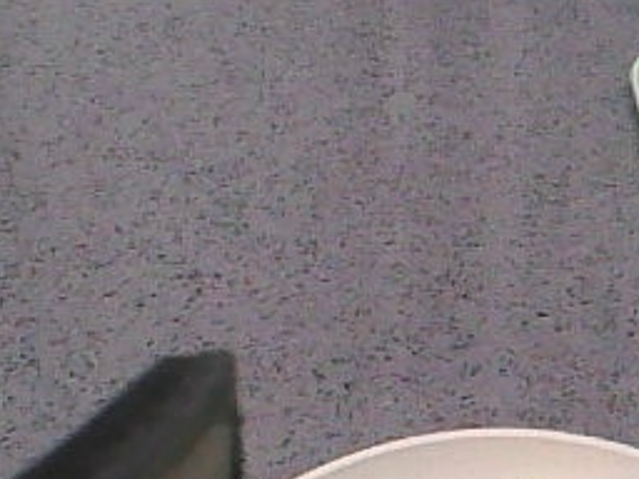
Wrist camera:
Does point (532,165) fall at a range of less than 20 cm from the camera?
No.
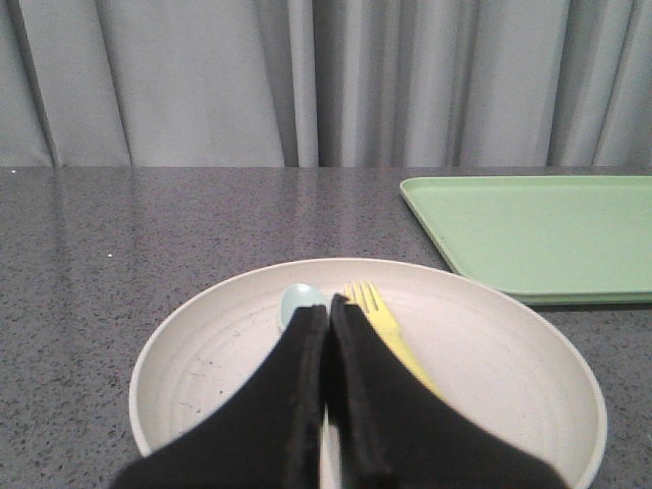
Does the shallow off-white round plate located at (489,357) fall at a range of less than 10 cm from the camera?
No.
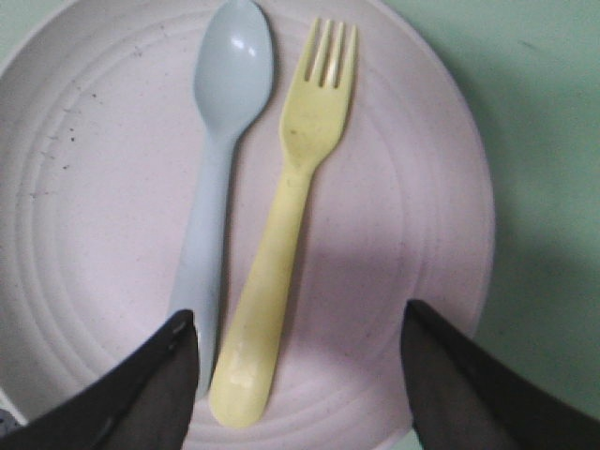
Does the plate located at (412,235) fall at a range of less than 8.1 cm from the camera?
No.
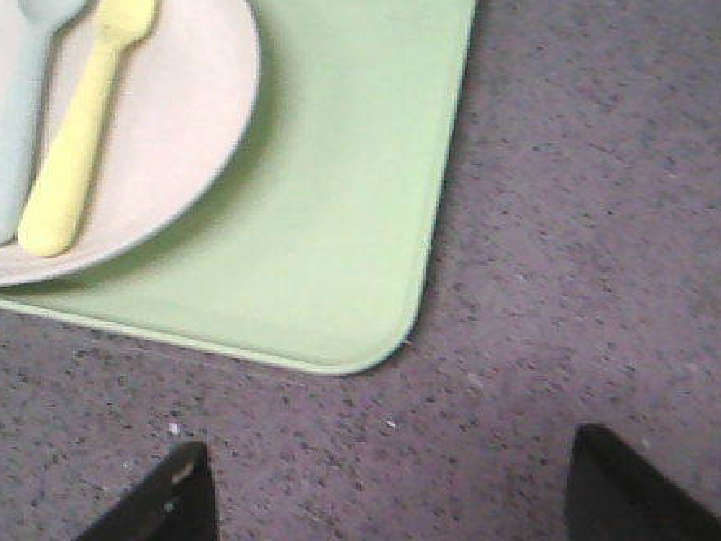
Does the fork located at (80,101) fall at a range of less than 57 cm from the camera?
Yes.
